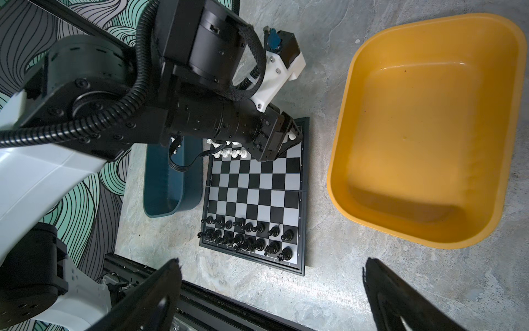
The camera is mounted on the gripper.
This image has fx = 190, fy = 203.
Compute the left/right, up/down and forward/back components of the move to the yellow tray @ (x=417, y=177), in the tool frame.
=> right 20.3 cm, down 4.5 cm, forward 15.7 cm
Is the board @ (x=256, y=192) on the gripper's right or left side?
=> left
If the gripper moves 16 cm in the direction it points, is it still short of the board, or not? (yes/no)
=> yes
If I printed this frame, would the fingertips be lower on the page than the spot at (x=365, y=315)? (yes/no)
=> no
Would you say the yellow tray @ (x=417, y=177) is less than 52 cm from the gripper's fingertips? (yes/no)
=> yes
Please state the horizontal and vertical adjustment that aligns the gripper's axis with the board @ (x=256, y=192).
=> left 2.7 cm, down 12.4 cm
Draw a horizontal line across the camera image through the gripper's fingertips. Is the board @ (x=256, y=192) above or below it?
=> above
